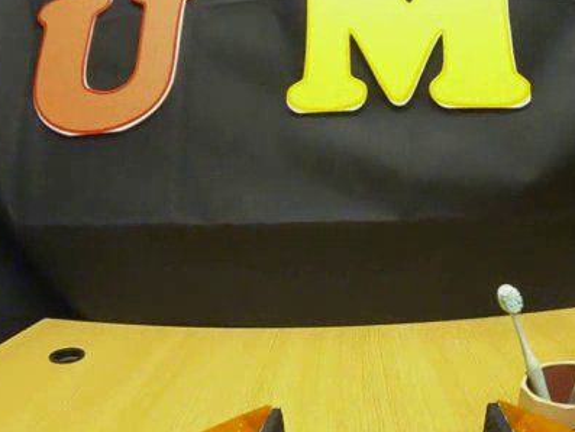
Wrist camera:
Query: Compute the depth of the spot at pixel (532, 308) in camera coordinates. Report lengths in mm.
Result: 615
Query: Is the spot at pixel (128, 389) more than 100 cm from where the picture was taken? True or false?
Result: false
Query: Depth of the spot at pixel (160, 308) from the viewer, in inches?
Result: 26.0
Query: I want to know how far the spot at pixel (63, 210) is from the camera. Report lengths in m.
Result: 0.641
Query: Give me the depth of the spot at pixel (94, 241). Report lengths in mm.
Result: 645
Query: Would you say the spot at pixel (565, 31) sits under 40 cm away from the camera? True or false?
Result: false
